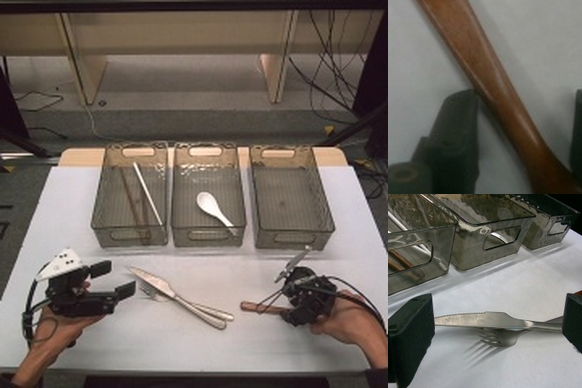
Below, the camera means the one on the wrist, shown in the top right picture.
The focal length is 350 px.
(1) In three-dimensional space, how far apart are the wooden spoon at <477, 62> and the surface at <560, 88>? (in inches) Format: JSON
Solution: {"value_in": 1.1}
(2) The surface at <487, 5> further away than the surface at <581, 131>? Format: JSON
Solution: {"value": true}
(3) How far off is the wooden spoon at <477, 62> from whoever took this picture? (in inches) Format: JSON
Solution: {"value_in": 4.2}
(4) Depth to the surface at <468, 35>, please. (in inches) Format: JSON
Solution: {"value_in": 4.2}
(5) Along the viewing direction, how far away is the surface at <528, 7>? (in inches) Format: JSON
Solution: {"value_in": 4.3}
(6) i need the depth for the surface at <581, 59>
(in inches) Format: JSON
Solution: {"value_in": 4.3}
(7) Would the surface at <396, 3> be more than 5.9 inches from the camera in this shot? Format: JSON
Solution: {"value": false}
